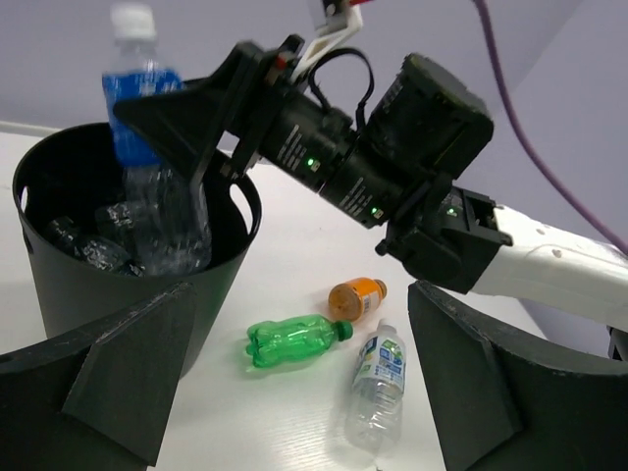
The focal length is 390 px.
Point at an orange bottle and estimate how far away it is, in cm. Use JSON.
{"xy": [355, 297], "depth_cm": 59.0}
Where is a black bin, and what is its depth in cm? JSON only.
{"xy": [88, 294], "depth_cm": 28.6}
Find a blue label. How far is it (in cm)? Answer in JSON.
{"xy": [133, 142], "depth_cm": 29.8}
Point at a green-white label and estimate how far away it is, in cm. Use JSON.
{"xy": [378, 374], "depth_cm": 51.8}
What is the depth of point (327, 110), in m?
0.28
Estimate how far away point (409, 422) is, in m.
0.56
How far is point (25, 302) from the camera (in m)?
0.46
